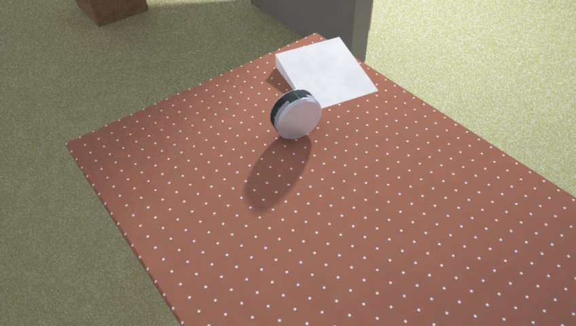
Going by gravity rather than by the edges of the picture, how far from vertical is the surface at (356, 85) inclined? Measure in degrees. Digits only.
79

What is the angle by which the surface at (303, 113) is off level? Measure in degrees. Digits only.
90

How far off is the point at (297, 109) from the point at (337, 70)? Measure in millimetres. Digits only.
209

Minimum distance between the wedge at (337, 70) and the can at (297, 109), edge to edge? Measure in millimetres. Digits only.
34

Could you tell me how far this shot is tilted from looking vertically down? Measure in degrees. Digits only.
44

